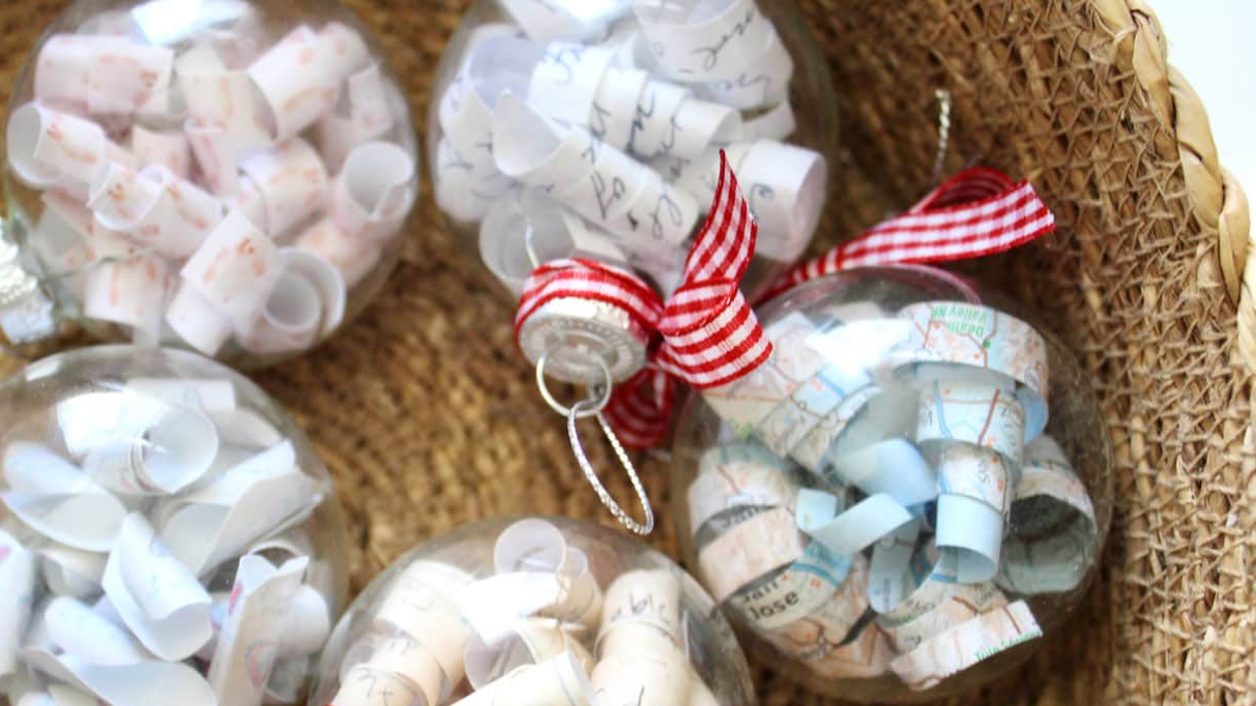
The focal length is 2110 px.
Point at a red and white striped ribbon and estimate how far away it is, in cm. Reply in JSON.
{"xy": [940, 230], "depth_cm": 36.8}
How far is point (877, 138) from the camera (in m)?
0.41
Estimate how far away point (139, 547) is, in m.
0.34
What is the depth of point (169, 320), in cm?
37.3
